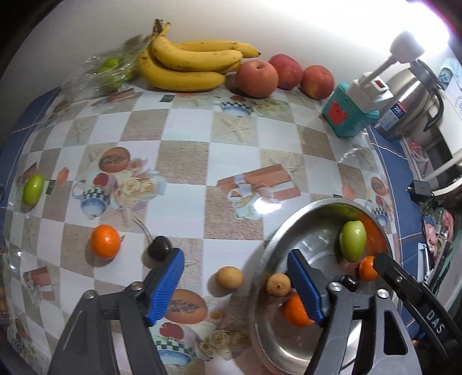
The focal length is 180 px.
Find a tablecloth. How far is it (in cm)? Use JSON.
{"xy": [184, 121], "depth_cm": 22.9}
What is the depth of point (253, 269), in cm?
18.4
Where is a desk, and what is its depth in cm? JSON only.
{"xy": [188, 155], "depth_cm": 21.3}
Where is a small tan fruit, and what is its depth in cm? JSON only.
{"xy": [229, 277], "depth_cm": 15.6}
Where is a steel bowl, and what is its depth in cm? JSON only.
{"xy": [308, 240], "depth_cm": 20.3}
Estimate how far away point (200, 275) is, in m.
0.173
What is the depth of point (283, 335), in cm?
16.0
